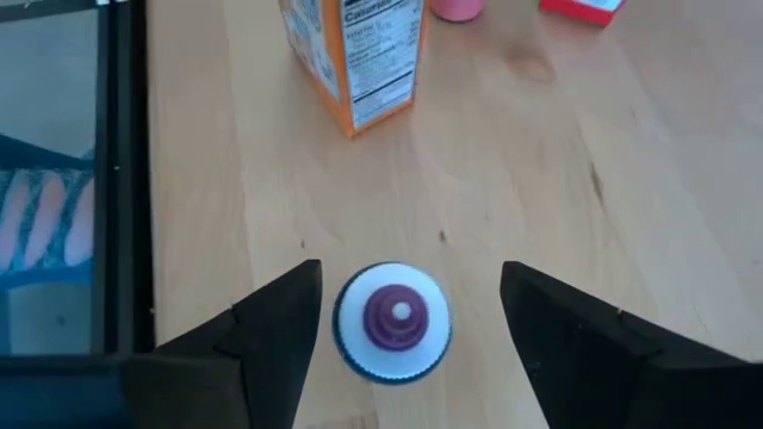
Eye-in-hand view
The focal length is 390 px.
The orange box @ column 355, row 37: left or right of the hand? left
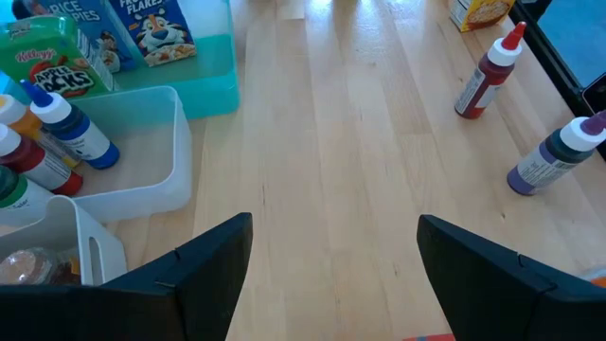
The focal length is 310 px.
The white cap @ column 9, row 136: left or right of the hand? left
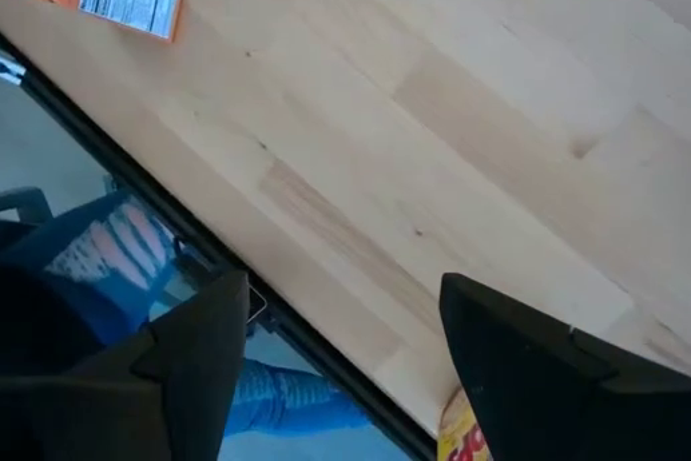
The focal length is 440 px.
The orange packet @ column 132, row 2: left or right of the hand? left
